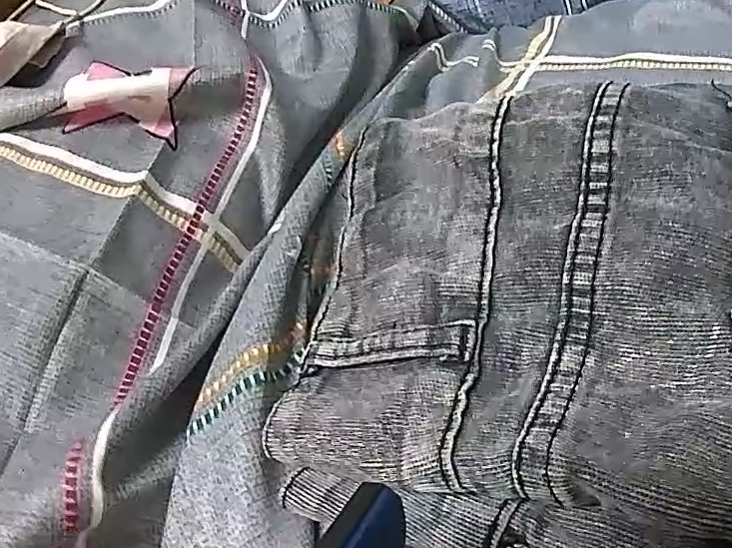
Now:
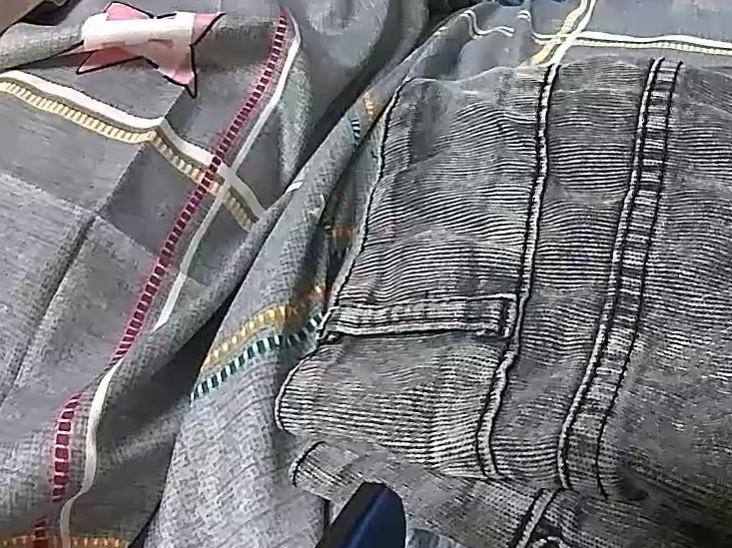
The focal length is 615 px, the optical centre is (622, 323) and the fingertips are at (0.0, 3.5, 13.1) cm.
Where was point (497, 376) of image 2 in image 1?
[458, 397]
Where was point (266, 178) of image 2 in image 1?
[248, 221]
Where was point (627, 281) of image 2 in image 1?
[577, 301]
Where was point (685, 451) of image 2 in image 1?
[630, 458]
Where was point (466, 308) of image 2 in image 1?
[430, 336]
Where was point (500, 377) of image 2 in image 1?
[462, 398]
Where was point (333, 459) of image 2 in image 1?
[317, 483]
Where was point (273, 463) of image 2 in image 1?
[264, 490]
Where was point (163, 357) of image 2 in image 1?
[158, 399]
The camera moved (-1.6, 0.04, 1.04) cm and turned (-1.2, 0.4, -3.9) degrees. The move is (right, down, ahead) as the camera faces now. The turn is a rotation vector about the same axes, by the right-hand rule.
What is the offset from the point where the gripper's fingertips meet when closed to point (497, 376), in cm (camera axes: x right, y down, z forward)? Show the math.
Same point in image 1: (458, 397)
Lens distortion: small
Corrected for the turn = (458, 397) rotated by (1.2, -0.4, 3.9) degrees = (450, 373)
Shift in x = 450 - 497 = -47 px
Pixels from centre = 450 - 622 = -172 px
Depth = (focal length * move right - pixels from centre * move ahead) / shift = (615 * (-1.6) - (-172) * 1.04) / (-47) = (-984 - (-178.88)) / (-47) = -805.12 / (-47) = 17.1 cm
Right of the camera = (x - centre x) * depth / focal length = (497 - 622) * 17.1 / 615 = -3.5 cm
Down from the camera = (y - centre y) * depth / focal length = (376 - 323) * 17.1 / 615 = 1.5 cm
From the fingertips = (right, down, depth) - fingertips = (-3.5, 1.5, 17.1) - (0.0, 3.5, 13.1) = (-3.5, -2.0, 4.0) cm
Between the fingers? no
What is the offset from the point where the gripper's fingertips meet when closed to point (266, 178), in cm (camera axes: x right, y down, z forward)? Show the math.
Same point in image 1: (248, 221)
Lens distortion: too large to triangulate
Depth ≈ 26.6 cm
Right of the camera ≈ -18.0 cm
Down from the camera ≈ -7.3 cm
From the fingertips = (right, down, depth) - fingertips = (-18.0, -7.3, 26.6) - (0.0, 3.5, 13.1) = (-18.0, -10.8, 13.5) cm
Between the fingers? no
